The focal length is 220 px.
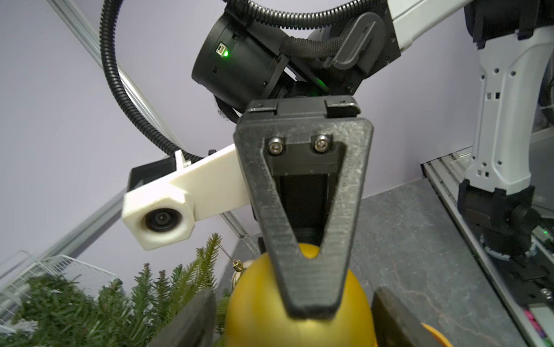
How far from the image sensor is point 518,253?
33.4 centimetres

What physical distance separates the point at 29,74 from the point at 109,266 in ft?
1.52

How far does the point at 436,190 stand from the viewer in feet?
1.86

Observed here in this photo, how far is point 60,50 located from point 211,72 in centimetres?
74.7

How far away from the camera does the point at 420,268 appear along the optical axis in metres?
0.43

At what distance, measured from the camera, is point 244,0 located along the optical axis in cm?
14.3

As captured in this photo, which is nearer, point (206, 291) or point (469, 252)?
point (206, 291)

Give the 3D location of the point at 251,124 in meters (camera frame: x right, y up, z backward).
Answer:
(-0.011, 0.020, -0.100)

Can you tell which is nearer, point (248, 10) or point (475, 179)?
point (248, 10)

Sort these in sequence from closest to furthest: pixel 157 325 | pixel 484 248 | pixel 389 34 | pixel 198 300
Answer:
pixel 198 300 → pixel 389 34 → pixel 157 325 → pixel 484 248

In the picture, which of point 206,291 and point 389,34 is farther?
point 389,34

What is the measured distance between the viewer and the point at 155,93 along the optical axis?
29.07 inches

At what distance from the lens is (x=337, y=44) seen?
0.504ft

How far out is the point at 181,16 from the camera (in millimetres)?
612

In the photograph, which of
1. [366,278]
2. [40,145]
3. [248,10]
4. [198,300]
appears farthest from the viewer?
[40,145]

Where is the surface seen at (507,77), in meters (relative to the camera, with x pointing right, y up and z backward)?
(0.277, 0.108, -0.246)

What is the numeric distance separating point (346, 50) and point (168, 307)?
13.08 inches

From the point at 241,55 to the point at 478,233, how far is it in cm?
53.6

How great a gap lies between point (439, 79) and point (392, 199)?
0.32 m

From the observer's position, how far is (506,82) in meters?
0.25

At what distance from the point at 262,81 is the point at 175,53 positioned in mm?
632

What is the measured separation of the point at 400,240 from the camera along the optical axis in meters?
0.50

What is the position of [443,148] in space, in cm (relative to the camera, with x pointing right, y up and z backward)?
(49.5, 7.0, -62.1)
